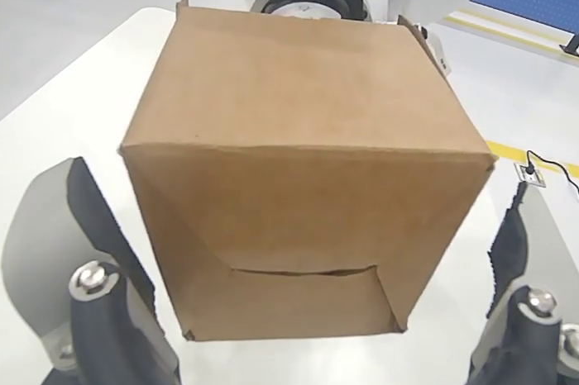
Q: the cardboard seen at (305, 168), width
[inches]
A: About 3.2 in
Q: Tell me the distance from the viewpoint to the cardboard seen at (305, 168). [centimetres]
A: About 8.9 cm
